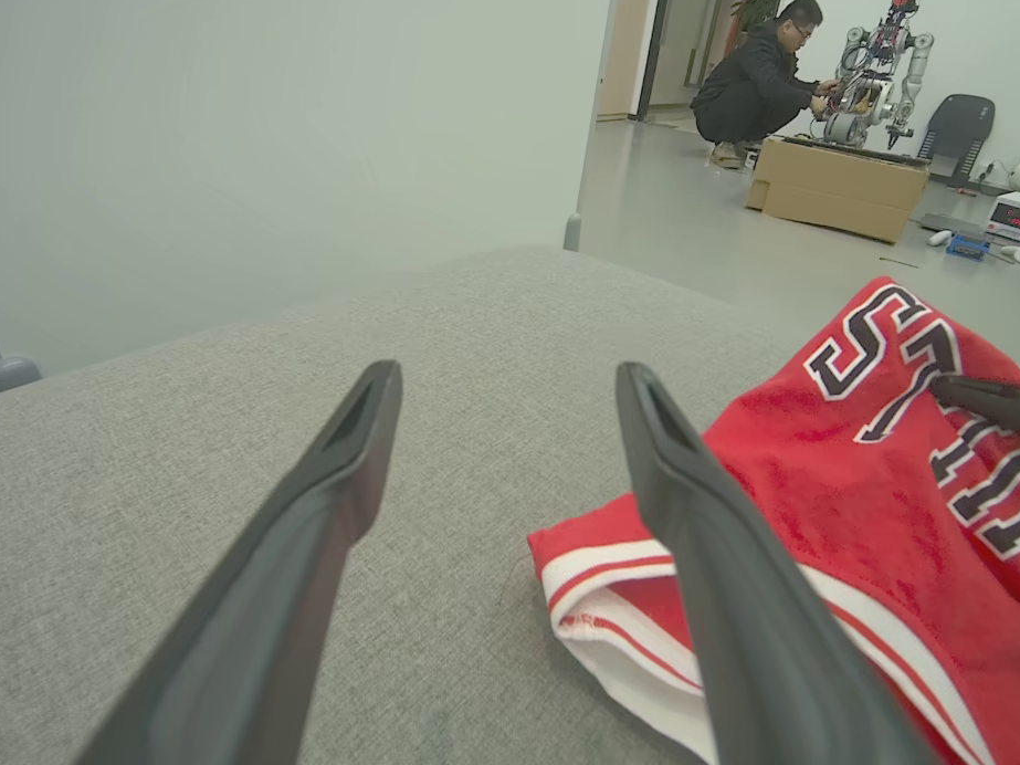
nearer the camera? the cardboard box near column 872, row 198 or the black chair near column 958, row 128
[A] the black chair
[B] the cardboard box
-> [B] the cardboard box
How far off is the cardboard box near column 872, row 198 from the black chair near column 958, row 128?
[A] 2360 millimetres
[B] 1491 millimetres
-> [B] 1491 millimetres
